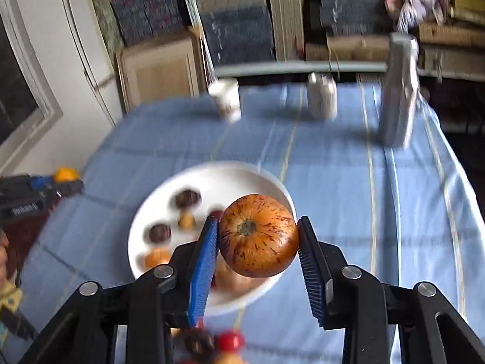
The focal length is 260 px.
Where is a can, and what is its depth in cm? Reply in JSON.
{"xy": [321, 87], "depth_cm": 50.3}
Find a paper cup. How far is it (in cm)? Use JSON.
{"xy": [223, 91], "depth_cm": 56.6}
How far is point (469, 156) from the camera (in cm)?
117.1
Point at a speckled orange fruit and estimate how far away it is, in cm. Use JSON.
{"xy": [258, 235], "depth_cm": 10.8}
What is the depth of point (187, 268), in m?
0.084
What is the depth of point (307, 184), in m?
0.426
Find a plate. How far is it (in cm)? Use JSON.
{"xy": [221, 184], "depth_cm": 43.8}
